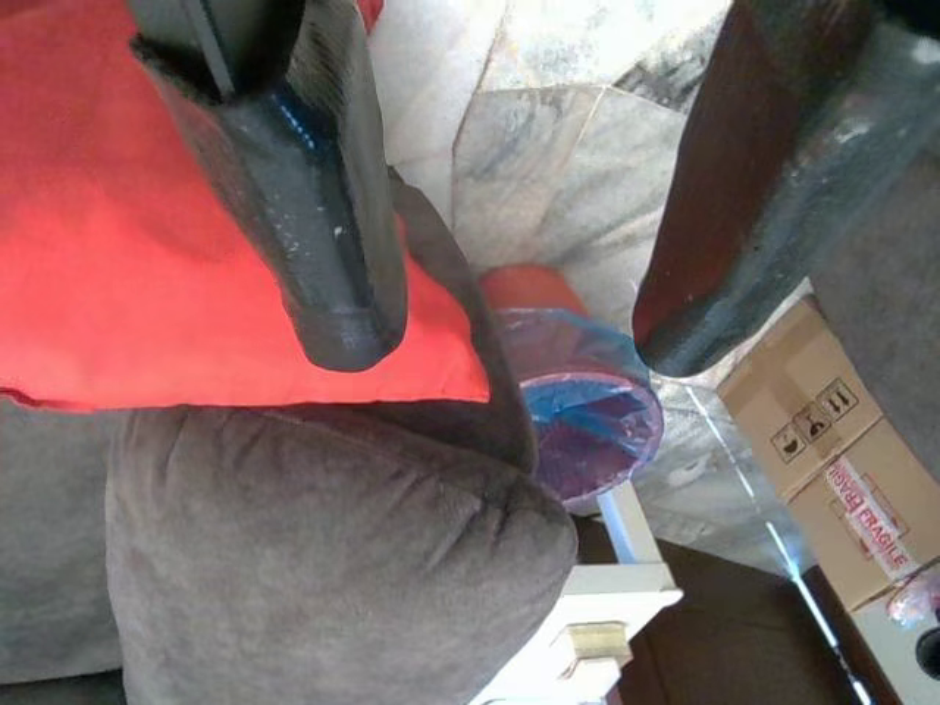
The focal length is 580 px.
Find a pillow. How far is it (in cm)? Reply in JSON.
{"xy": [315, 554], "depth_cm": 27.1}
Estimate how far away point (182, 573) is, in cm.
28.7
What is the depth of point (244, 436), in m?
0.279
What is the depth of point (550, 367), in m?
0.620
